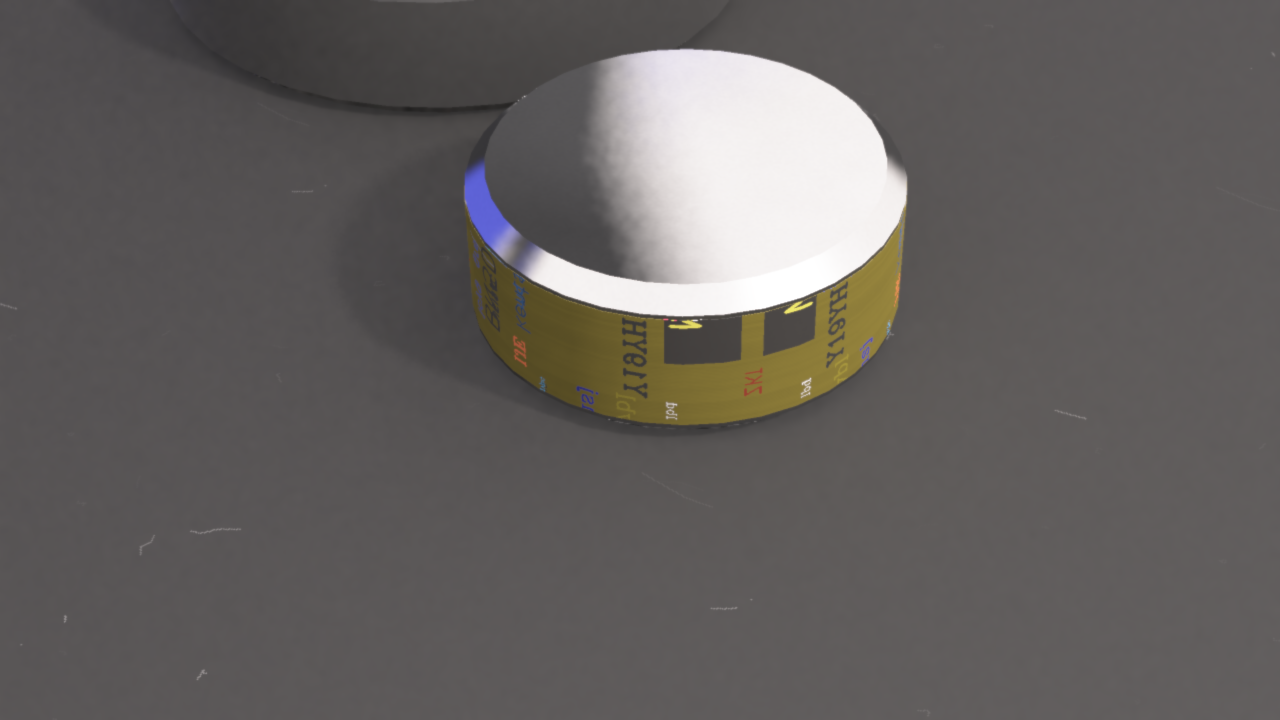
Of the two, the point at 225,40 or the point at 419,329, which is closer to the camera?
the point at 419,329

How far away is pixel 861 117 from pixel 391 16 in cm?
11.0

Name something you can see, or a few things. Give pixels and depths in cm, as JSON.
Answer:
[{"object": "can", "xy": [685, 238], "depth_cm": 40.5}]

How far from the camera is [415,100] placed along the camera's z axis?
0.492 metres

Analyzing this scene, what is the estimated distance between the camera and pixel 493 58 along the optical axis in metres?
0.486

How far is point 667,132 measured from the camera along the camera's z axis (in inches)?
16.94

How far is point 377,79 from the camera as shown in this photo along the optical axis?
0.490 metres

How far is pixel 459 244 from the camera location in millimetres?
462

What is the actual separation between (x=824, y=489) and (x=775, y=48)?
0.148 m

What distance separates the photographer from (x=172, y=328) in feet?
1.449

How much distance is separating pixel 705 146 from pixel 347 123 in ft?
0.344

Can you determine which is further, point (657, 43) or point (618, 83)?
point (657, 43)

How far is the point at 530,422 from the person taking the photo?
1.376ft

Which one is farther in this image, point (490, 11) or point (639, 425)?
point (490, 11)

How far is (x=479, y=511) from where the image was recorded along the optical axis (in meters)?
0.401

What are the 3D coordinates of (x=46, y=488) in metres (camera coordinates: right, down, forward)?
(-0.109, 0.024, 0.407)

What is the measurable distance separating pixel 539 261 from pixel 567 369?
0.071ft

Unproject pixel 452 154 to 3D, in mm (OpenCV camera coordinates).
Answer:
(-41, -45, 486)
